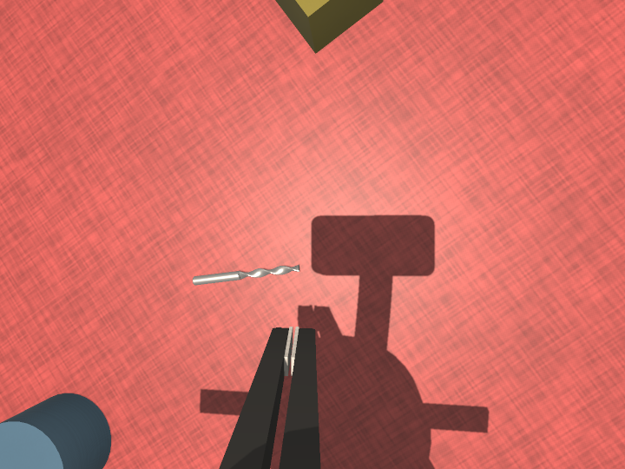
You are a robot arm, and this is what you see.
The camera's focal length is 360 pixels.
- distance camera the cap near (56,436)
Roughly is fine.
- Approx. 17 cm
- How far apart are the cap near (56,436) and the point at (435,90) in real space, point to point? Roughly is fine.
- Approx. 25 cm
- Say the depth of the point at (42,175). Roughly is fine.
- Approx. 20 cm
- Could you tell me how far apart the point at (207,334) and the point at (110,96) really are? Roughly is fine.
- Approx. 14 cm
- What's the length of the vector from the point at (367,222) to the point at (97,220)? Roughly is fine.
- Approx. 15 cm
